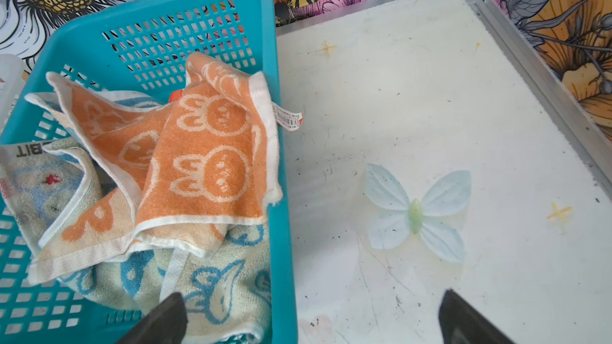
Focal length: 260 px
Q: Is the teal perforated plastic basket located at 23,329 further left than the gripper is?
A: Yes
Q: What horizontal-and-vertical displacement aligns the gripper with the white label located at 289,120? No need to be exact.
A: Just 0.02 m to the left and 0.02 m up.
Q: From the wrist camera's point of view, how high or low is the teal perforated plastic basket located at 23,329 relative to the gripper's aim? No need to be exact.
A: Looks like 0.12 m down.
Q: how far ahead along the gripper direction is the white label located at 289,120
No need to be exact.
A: That'd be 0.13 m.
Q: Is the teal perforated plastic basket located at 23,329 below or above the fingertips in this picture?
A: In the picture, the teal perforated plastic basket located at 23,329 is below the fingertips.
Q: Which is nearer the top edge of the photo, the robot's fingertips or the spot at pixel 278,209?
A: The spot at pixel 278,209 is nearer the top of the photo than the robot's fingertips.
